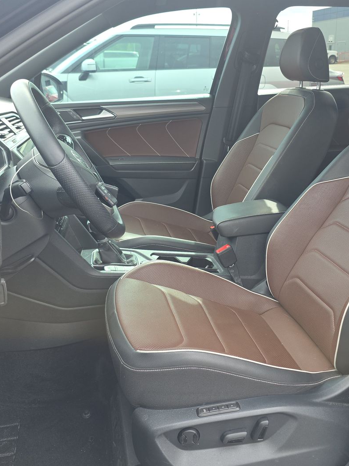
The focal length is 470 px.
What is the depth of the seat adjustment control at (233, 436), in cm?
90.9
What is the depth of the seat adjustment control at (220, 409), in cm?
89.9
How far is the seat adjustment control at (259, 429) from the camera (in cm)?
91.9
